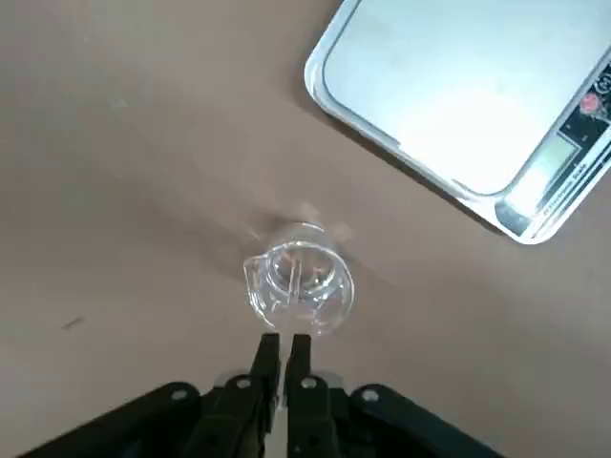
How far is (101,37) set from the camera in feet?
0.808

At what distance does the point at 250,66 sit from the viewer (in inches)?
9.85

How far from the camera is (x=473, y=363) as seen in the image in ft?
0.977

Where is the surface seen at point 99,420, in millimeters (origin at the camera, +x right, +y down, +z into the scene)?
(-52, 47, 92)

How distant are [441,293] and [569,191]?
0.364 feet

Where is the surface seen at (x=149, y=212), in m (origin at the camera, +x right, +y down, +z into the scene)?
(-0.116, -0.016, 0.271)

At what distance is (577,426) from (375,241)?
0.239 m

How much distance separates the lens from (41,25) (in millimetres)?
245

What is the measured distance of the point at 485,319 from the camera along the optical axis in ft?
0.950

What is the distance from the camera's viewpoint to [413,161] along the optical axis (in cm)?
23.1

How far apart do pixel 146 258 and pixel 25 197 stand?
0.097 meters

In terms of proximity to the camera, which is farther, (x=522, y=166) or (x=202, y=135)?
(x=202, y=135)

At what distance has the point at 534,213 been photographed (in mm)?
250

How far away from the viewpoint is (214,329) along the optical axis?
291 millimetres

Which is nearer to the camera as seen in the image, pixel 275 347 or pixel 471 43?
pixel 275 347

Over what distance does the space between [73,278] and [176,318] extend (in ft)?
0.273

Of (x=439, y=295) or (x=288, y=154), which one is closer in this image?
(x=288, y=154)

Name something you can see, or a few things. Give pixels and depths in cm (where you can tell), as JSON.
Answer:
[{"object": "small beaker", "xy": [298, 289]}, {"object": "balance", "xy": [458, 94], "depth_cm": 22.0}]
